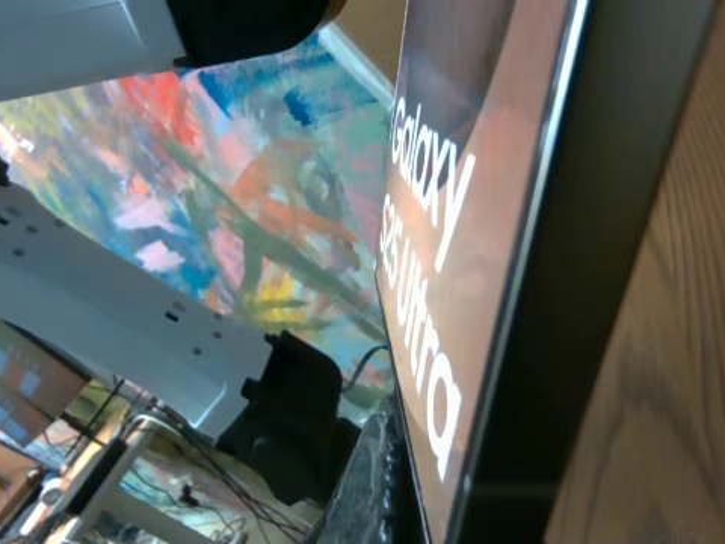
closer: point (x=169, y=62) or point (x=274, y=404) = point (x=169, y=62)
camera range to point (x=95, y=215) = 1.236 meters
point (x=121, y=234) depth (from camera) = 1.257 meters
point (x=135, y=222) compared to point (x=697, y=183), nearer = point (x=697, y=183)
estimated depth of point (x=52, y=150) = 1.140 meters
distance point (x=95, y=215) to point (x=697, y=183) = 1.259 meters
